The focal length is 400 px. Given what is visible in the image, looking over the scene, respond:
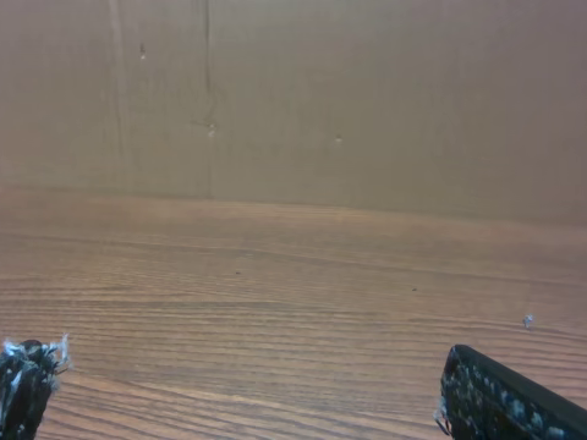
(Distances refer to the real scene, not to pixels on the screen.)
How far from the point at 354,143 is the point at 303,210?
0.123 m

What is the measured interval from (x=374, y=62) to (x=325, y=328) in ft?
1.185

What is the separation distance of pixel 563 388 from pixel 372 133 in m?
0.369

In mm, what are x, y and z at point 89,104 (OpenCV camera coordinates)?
(-318, -181, 587)

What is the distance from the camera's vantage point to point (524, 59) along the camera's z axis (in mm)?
531

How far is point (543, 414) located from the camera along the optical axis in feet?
0.231

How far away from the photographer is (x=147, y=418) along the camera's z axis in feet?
0.906

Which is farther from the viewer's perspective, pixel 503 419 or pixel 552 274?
pixel 552 274

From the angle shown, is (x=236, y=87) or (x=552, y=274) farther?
(x=236, y=87)

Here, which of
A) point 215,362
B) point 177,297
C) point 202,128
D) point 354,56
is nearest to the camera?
point 215,362

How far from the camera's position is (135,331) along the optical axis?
1.163 feet

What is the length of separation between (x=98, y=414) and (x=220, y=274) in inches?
7.86

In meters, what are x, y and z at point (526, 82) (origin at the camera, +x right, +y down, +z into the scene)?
(0.299, -0.178, 0.541)

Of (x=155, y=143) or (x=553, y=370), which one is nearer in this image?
(x=553, y=370)

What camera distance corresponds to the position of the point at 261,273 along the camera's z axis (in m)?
0.455

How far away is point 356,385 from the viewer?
1.047 ft

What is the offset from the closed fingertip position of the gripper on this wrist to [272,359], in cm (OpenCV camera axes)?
(-0.9, 8.4, 24.2)

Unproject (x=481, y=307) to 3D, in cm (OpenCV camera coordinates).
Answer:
(18.7, 8.8, 42.0)

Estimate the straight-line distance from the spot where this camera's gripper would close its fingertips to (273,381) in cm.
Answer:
24.0

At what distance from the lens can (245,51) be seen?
1.784 ft

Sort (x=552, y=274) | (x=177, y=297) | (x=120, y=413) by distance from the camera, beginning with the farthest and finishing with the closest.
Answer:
(x=552, y=274), (x=177, y=297), (x=120, y=413)

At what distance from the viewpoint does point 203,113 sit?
1.910 ft

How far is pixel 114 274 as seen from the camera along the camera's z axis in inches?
17.16

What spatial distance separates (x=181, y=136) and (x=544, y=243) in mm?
526

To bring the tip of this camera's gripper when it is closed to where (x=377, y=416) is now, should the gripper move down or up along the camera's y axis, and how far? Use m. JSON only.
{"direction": "down", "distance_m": 0.108}

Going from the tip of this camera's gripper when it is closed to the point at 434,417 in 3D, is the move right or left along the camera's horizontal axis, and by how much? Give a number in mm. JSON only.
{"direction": "right", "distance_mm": 112}

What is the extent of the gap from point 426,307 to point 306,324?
0.126m
